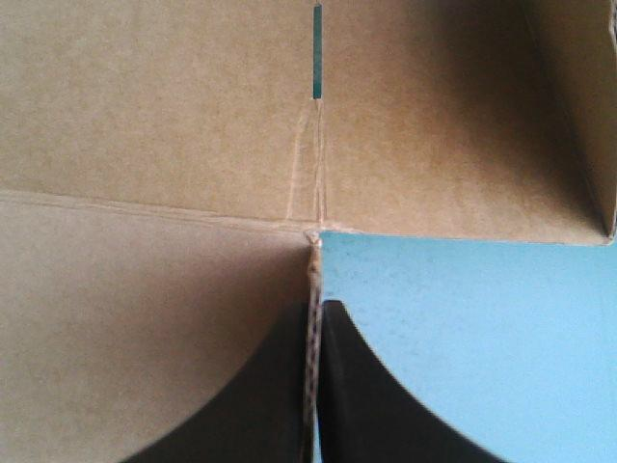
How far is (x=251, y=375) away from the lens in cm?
8.3

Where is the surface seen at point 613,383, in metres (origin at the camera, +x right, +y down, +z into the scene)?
(0.214, 0.122, 0.335)

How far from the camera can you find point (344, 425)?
6.9cm

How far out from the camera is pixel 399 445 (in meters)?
0.06

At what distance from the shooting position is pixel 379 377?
0.08 metres

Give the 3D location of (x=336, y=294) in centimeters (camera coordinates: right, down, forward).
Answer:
(1.8, 5.2, 28.8)

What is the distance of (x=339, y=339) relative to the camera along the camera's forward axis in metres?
0.10

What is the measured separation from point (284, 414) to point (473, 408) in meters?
0.28

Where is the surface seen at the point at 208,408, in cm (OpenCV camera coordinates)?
(-1.5, 3.0, 7.3)

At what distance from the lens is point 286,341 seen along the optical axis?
0.312ft

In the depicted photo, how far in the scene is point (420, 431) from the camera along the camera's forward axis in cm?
6.7

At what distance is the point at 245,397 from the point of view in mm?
76

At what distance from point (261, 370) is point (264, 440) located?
0.02m

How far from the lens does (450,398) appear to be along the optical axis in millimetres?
311

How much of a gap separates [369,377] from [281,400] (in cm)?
1.7

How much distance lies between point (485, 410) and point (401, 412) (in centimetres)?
27.9
